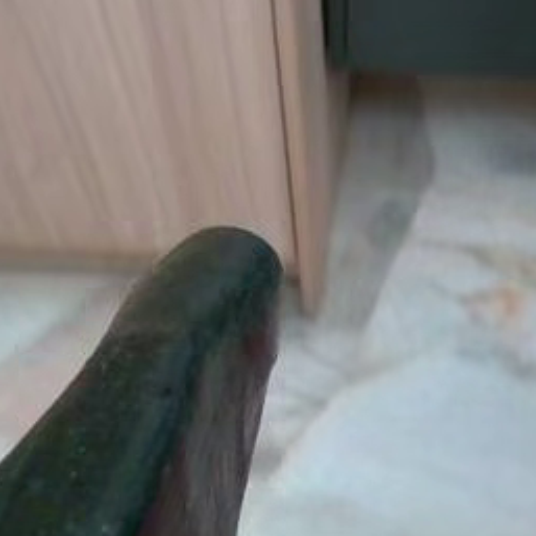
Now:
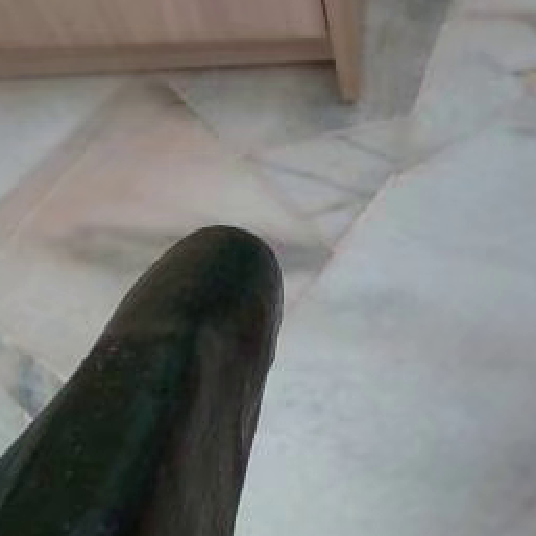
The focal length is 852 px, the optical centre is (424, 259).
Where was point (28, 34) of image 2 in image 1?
[26, 237]
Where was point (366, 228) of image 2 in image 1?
[315, 435]
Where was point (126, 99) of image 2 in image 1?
[104, 296]
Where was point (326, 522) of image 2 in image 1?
out of view
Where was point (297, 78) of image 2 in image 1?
hidden
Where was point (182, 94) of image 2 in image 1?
hidden
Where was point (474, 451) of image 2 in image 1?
out of view
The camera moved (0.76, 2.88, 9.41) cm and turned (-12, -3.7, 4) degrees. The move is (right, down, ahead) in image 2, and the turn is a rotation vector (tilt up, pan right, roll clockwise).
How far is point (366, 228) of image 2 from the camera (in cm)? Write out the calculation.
In image 1: (315, 435)
Lens distortion: small
Corrected for the turn = (315, 435) rotated by (12, 3.7, -4) degrees = (378, 259)
Parallax in y = 259 − 228 = 31 px
Pixels from centre = 259 − 259 = 0 px
Depth = (focal length × move down − pixels from centre × move ahead) / parallax = (852 × 2.88 − 0 × 9.41) / 31 = (2453.76 − 0) / 31 = 2453.76 / 31 = 79.2 cm
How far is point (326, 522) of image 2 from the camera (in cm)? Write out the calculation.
In image 1: out of view, so can't triangulate
Depth ≈ 64.2 cm
